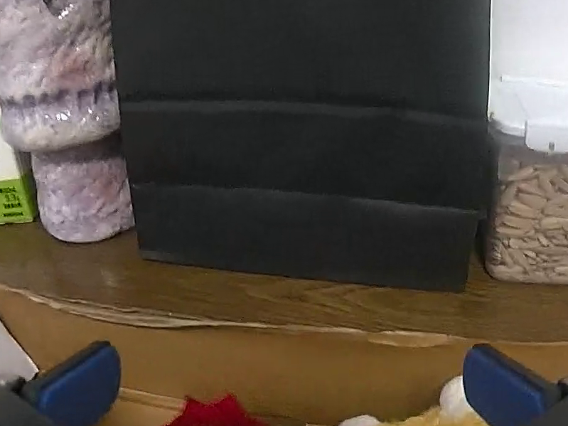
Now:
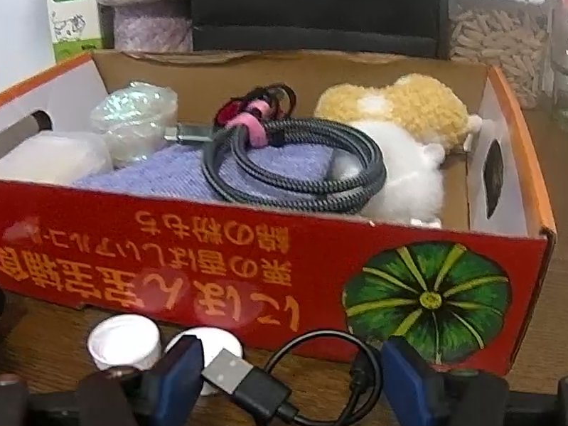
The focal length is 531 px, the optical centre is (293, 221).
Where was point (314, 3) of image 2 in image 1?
[299, 158]
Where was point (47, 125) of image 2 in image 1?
out of view
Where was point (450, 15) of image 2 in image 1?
[500, 173]
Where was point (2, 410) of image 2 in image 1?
on the gripper
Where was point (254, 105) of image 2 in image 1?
out of view
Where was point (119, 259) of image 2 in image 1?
out of view
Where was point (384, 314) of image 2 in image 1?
out of view
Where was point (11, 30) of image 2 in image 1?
out of view
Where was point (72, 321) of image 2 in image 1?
out of view
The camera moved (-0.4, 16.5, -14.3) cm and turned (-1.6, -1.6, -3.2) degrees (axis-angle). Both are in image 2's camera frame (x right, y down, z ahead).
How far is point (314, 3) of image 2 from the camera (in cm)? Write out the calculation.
Match in image 1: (299, 158)
Lens distortion: too large to triangulate
Depth by eye ≈ 49.3 cm
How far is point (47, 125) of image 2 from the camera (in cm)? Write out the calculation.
Match in image 1: out of view, so can't triangulate
Depth by eye ≈ 36.4 cm
